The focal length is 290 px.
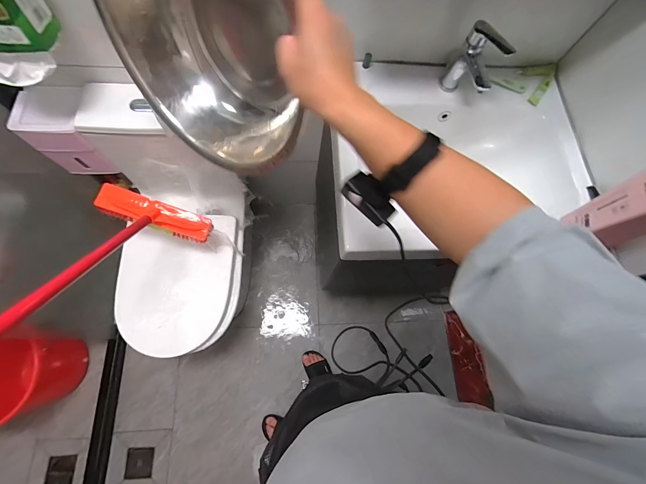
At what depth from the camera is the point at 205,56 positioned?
51.8 centimetres

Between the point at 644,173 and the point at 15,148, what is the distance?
5.505 feet

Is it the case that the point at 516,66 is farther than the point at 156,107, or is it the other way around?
the point at 516,66

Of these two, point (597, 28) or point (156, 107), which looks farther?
point (597, 28)

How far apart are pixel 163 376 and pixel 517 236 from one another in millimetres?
1403

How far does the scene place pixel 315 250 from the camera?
4.848 ft

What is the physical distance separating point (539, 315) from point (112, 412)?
5.070ft

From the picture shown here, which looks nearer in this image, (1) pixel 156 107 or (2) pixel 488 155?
(1) pixel 156 107

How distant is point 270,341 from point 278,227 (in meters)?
0.550

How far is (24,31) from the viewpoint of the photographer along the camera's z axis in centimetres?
52.4

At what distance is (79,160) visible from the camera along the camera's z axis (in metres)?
0.852

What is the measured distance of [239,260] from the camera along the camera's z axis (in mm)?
1004

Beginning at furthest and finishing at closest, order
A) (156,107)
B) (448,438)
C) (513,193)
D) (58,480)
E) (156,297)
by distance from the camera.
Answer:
(58,480)
(156,297)
(156,107)
(513,193)
(448,438)

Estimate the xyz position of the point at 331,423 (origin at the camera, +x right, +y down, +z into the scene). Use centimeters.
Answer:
(1.0, 22.3, 36.2)

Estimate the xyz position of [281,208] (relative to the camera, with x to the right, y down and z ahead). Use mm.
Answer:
(-215, -169, 1487)

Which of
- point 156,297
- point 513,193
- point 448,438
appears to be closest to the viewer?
point 448,438

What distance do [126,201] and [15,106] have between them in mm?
377

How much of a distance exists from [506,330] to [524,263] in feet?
0.178

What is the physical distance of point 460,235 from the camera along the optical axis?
11.33 inches

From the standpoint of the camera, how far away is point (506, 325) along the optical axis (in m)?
0.226

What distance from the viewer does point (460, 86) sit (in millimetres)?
736

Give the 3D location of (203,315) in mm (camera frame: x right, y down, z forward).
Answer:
(-384, 234, 930)

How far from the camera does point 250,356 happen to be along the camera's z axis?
1310mm
